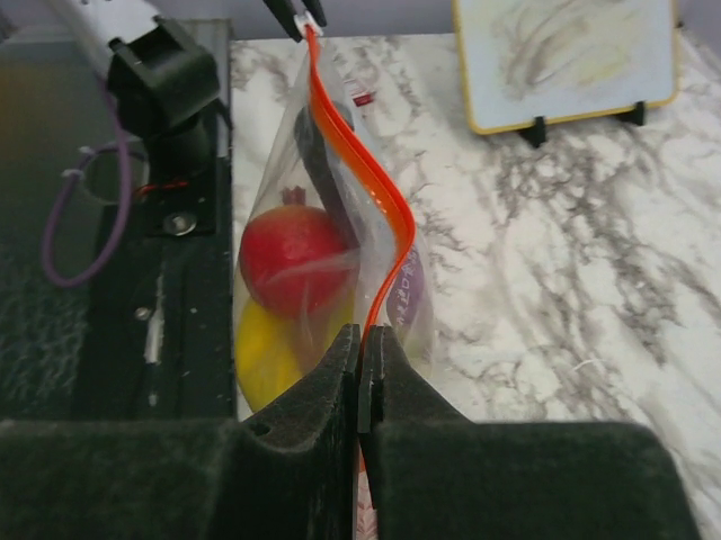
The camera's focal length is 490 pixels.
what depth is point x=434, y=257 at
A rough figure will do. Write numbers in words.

Four hundred eighty-nine millimetres.

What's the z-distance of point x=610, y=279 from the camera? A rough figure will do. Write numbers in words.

Four hundred seventy-eight millimetres.

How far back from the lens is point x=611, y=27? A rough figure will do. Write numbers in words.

Five hundred sixty-eight millimetres.

